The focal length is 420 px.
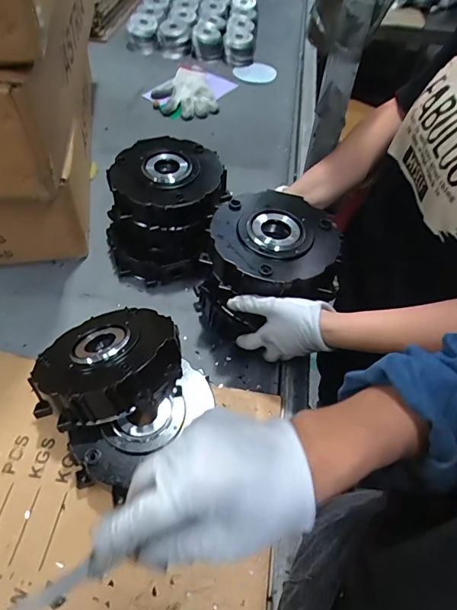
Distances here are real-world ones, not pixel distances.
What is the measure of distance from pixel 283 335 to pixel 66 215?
370 mm

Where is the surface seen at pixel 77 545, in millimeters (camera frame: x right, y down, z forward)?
(-164, 260, 458)

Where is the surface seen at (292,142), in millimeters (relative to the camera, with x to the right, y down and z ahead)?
(141, -357, 928)

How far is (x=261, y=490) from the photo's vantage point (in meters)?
0.226

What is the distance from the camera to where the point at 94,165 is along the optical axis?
856 millimetres

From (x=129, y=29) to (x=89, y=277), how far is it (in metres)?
0.817

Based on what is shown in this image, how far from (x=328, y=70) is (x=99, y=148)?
554 millimetres

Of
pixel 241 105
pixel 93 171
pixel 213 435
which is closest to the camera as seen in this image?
pixel 213 435

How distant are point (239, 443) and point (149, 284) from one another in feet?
1.581

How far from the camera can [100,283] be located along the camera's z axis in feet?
2.289

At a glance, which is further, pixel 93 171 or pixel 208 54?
pixel 208 54

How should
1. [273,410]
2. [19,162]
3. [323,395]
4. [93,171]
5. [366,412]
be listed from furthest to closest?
[323,395] > [93,171] > [273,410] > [19,162] > [366,412]

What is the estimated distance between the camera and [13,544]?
45.7 cm

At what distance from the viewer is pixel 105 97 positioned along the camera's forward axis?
3.382 feet

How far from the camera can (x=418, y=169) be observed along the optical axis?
0.513 meters

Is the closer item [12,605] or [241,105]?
[12,605]

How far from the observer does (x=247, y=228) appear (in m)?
0.541

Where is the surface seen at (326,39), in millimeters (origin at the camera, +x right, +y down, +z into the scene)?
(127, -346, 550)

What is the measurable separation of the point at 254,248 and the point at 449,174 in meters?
0.229

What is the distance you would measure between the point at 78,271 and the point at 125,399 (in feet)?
1.081

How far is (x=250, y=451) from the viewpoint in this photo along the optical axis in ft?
0.771

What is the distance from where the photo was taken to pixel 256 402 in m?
0.571

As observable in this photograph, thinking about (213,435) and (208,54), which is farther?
(208,54)
